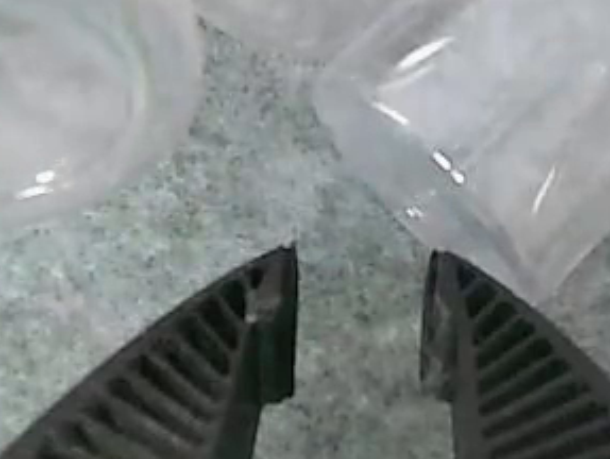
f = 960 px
Prompt: How far is point (x=149, y=368) from where the picture was taken? Give it in millimetres.
Response: 108 millimetres

Prompt: How far away from the viewer does point (x=262, y=151) sit? Give it in millimetres.
Response: 148 millimetres

Prompt: In this photo, does point (x=298, y=122) lie less than 77 millimetres from the point the shot was taken from? (yes/no)
Response: no

